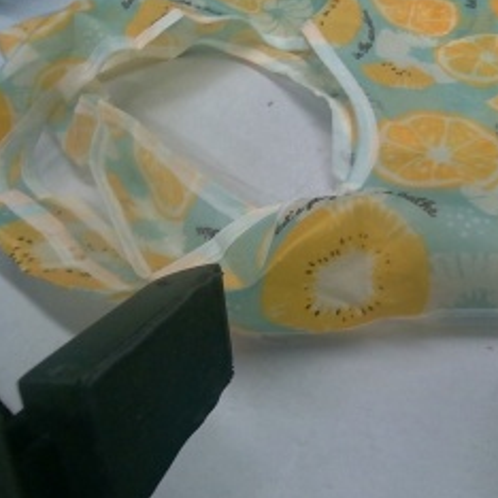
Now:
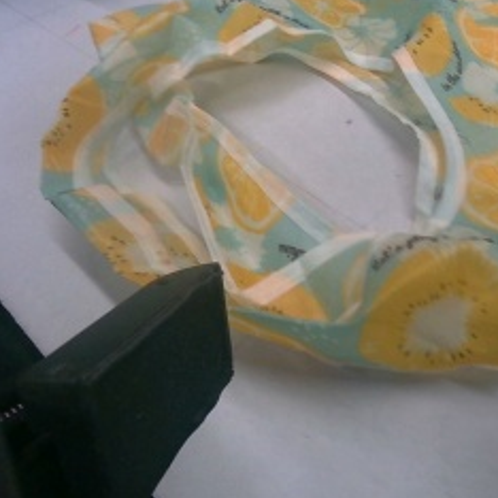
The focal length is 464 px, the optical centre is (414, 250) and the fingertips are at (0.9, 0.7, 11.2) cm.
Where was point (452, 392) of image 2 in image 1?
[377, 350]
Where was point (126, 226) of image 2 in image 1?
[35, 226]
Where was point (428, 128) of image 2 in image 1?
[342, 97]
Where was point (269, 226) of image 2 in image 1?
[186, 211]
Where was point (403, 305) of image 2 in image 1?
[303, 264]
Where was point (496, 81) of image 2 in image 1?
[412, 45]
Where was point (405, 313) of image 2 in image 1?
[306, 272]
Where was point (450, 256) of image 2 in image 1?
[346, 211]
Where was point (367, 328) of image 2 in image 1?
[268, 291]
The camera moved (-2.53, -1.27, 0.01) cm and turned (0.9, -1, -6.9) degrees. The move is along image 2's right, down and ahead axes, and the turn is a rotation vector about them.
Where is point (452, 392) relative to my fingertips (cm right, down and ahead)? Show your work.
In image 1: (377, 350)
Lens distortion: small
Without the rotation = (377, 350) rotated by (-0.9, 1, 6.9) degrees = (373, 353)
Parallax in x = 373 − 452 = -79 px
Pixels from centre = 373 − 414 = -41 px
Depth = (focal length × move right − pixels from centre × move ahead) ÷ parallax = (464 × (-2.53) − (-41) × 0.01) ÷ (-79) = (-1173.92 − (-0.41)) ÷ (-79) = -1173.51 ÷ (-79) = 14.9 cm
Right of the camera = (x − centre x) × depth ÷ focal length = (452 − 414) × 14.9 ÷ 464 = 1.2 cm
Down from the camera = (y − centre y) × depth ÷ focal length = (392 − 250) × 14.9 ÷ 464 = 4.6 cm
Offset = (right, down, depth) − fingertips = (1.2, 4.6, 14.9) − (0.9, 0.7, 11.2) = (0.3, 3.9, 3.7) cm
Between the fingers? no
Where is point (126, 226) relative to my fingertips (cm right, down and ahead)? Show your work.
In image 1: (35, 226)
Lens distortion: small
Without the rotation = (35, 226) rotated by (-0.9, 1, 6.9) degrees = (54, 189)
Parallax in x = 54 − 126 = -72 px
Pixels from centre = 54 − 414 = -360 px
Depth = (focal length × move right − pixels from centre × move ahead) ÷ parallax = (464 × (-2.53) − (-360) × 0.01) ÷ (-72) = (-1173.92 − (-3.6)) ÷ (-72) = -1170.32 ÷ (-72) = 16.3 cm
Right of the camera = (x − centre x) × depth ÷ focal length = (126 − 414) × 16.3 ÷ 464 = -10.1 cm
Down from the camera = (y − centre y) × depth ÷ focal length = (226 − 250) × 16.3 ÷ 464 = -0.8 cm
Offset = (right, down, depth) − fingertips = (-10.1, -0.8, 16.3) − (0.9, 0.7, 11.2) = (-11.0, -1.5, 5.1) cm
Between the fingers? no
